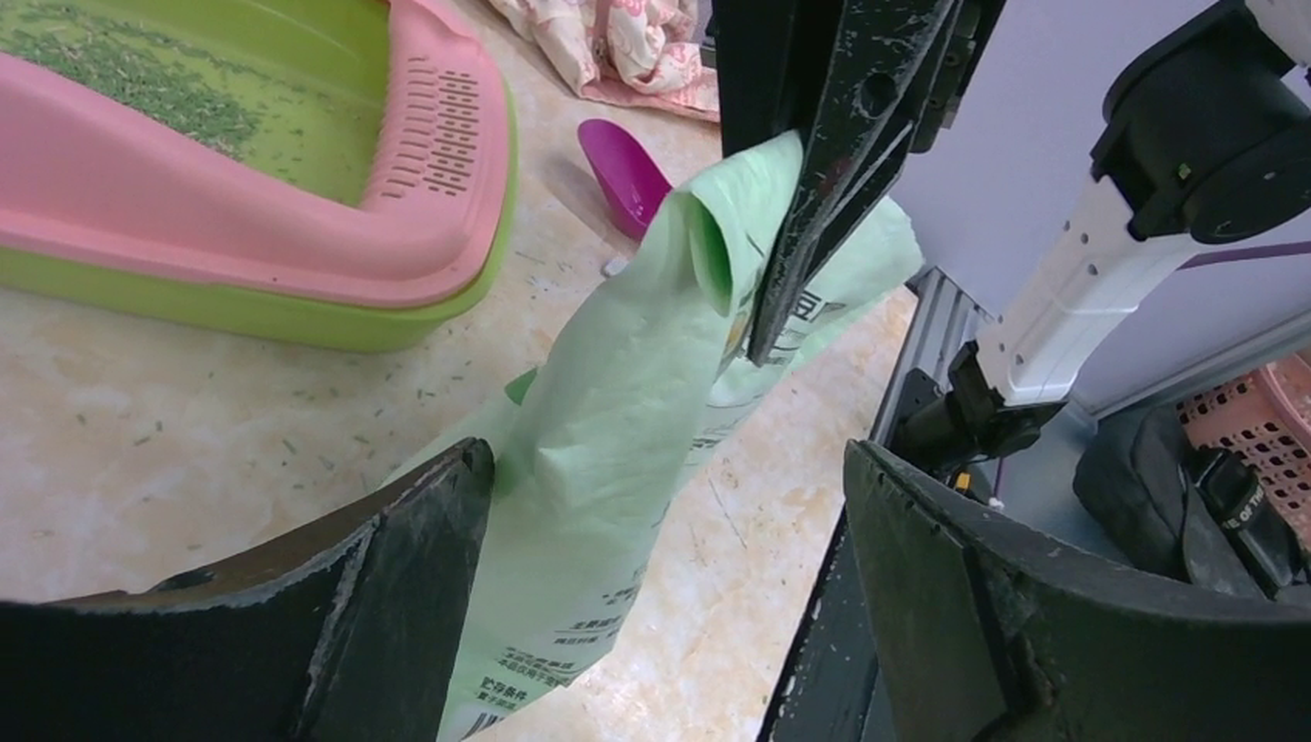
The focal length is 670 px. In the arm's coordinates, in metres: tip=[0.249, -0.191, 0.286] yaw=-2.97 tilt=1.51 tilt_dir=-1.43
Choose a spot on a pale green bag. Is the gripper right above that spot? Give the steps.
Pale green bag: pixel (603, 428)
Spot straight below the gripper: (666, 457)
Offset right in the picture ≈ -0.019 m
Offset up in the picture ≈ -0.004 m
Picture right, in the arm's axes = (cos(yaw), sin(yaw)) = (cos(-2.97), sin(-2.97)) = (-0.985, -0.171)
Picture up, in the arm's axes = (-sin(yaw), cos(yaw)) = (0.171, -0.985)
Move = offset right × picture right + offset up × picture up = -0.019 × (-0.985, -0.171) + (-0.004) × (0.171, -0.985) = (0.018, 0.007) m
Goal = tip + move = (0.249, -0.191) + (0.018, 0.007) = (0.267, -0.184) m
Distance to move = √(0.018² + 0.007²) = 0.019 m
Lined up (within 0.02 m)? 0.019 < 0.02, so yes
